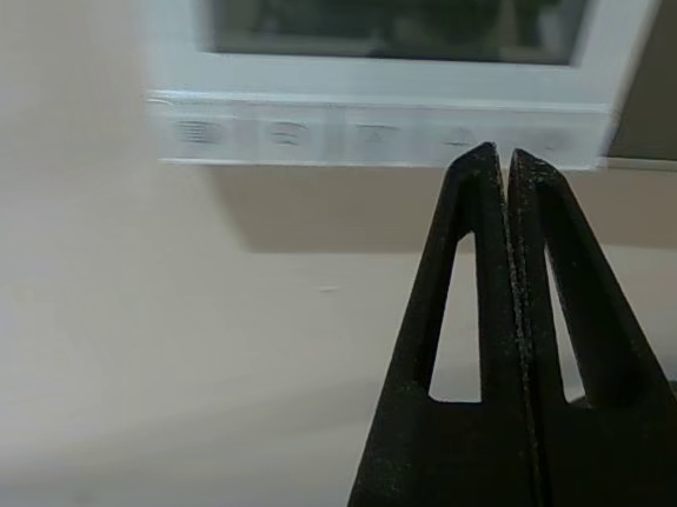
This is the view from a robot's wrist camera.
Q: The spot at <360, 327> from the spot at <626, 88>, distance? (in inches) Roughly is fine.
A: 4 in.
Q: What's the depth to the spot at <626, 88>? (in inches) Roughly is fine.
A: 6 in.
Q: Which is the closer of the two, the spot at <345, 42> or the spot at <360, 327>?
A: The spot at <345, 42>.
Q: closest to cam between the spot at <352, 200> and the spot at <214, 355>?
A: The spot at <352, 200>.
Q: Find the real distance, not the image one, between the spot at <352, 200> and the spot at <515, 134>. (in inches) Roughly is fine.
A: 2 in.
